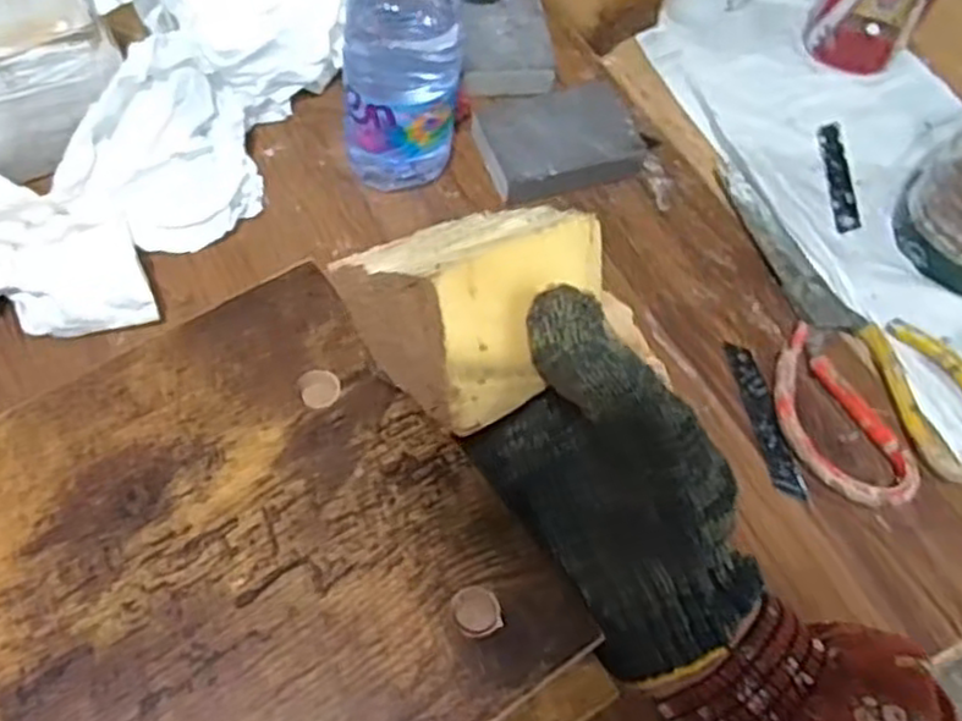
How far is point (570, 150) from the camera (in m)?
0.559
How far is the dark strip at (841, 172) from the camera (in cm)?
58.2
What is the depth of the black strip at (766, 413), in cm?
48.4
